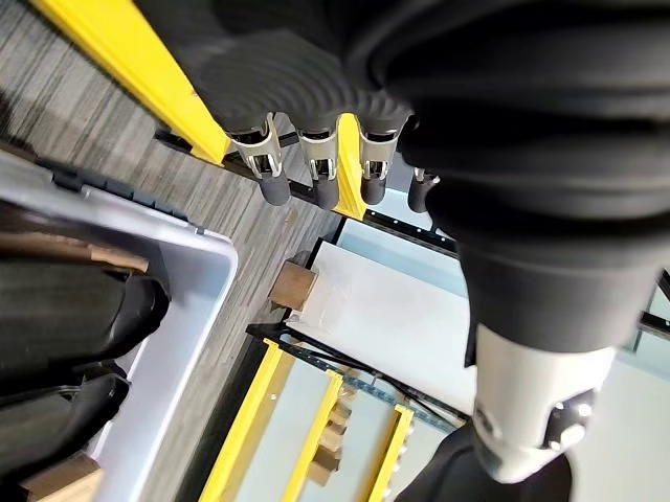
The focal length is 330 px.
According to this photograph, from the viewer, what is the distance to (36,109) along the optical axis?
0.60 metres

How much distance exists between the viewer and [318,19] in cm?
6.1

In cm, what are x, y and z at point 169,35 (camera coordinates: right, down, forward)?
(-3.7, -5.0, 6.9)

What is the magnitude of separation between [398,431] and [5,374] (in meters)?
1.27

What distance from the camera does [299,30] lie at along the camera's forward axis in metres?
0.06

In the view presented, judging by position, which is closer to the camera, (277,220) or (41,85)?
(41,85)

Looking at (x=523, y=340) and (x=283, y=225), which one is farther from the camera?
(x=283, y=225)

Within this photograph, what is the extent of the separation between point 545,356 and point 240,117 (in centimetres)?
10.2

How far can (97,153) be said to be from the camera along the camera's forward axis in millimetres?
718

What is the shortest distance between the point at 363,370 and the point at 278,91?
1.58 metres

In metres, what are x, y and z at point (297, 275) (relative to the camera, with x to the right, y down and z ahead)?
(-0.205, 0.026, 1.504)

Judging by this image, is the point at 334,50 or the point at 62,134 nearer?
the point at 334,50

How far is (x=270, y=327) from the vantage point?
60.33 inches

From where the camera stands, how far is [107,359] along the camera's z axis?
0.42 meters

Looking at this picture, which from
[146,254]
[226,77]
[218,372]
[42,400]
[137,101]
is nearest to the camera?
[226,77]

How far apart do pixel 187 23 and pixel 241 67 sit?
0.042 ft

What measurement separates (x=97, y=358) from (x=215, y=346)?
89.2 cm

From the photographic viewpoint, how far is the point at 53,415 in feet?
1.29

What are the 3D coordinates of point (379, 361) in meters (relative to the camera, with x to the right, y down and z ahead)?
(0.185, 0.457, 1.634)

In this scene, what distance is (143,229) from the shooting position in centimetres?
32.1

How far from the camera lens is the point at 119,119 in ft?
2.41

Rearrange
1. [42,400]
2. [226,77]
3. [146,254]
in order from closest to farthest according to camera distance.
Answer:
[226,77]
[42,400]
[146,254]

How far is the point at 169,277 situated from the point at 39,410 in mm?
213
